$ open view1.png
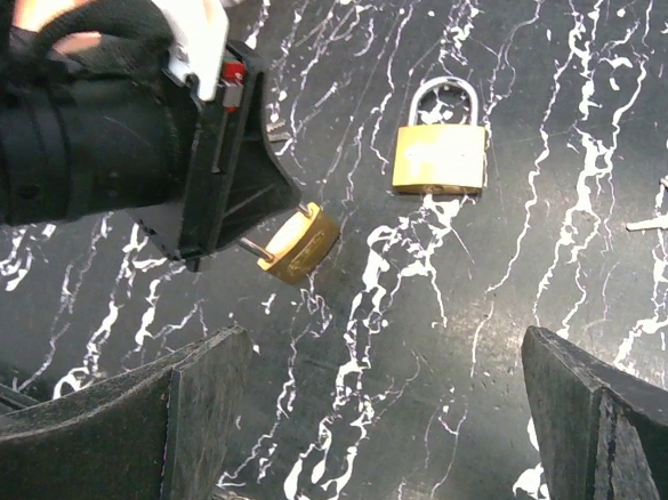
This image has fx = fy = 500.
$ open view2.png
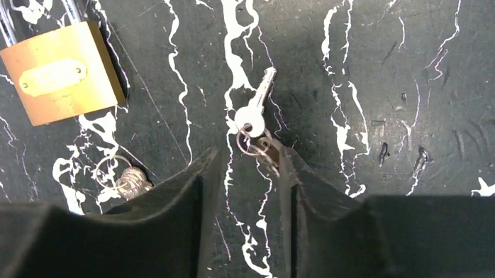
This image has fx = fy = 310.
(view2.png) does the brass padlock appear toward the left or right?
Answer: left
